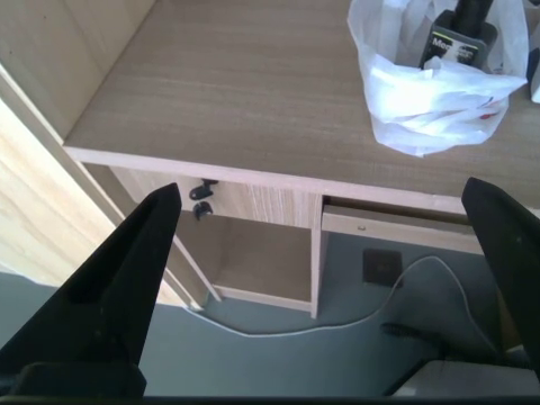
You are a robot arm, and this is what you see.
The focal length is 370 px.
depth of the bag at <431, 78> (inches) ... 13.1
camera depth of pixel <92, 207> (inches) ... 20.5
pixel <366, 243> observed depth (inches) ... 40.8
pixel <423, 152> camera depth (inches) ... 15.0
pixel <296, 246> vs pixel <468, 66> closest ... pixel <468, 66>
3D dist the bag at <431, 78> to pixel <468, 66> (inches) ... 1.4
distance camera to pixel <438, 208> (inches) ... 15.0
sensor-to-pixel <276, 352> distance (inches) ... 35.4
